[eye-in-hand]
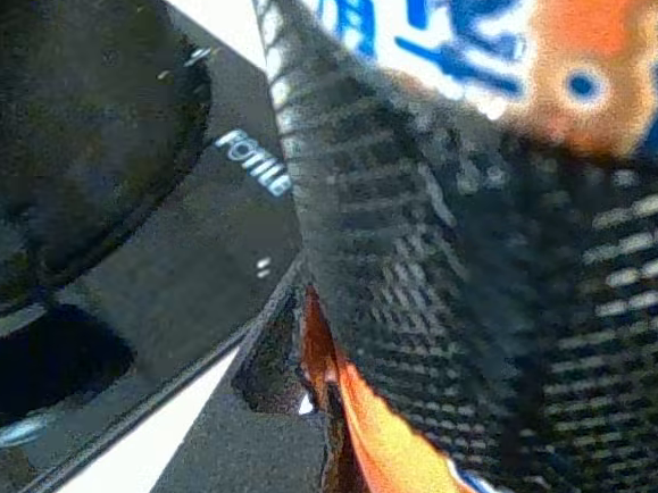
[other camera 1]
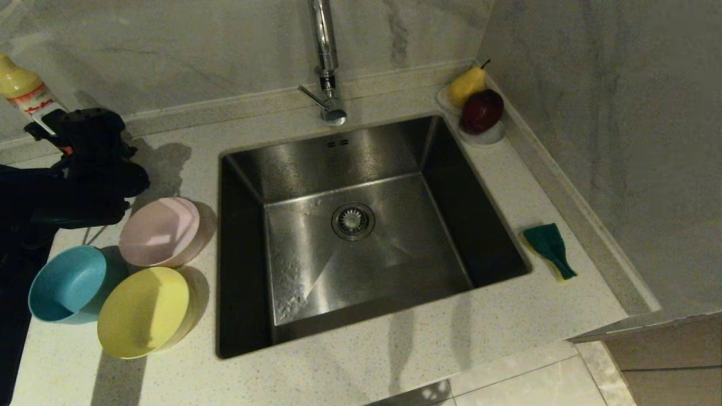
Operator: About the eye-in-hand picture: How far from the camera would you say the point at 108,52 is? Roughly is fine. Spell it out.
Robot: Twenty-five centimetres
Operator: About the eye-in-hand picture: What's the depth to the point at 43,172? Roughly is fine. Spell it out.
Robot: Twenty-two centimetres
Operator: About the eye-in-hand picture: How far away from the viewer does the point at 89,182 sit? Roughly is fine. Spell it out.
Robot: Twenty-one centimetres
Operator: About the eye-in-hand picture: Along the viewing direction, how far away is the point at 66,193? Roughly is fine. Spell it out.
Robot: Twenty-one centimetres
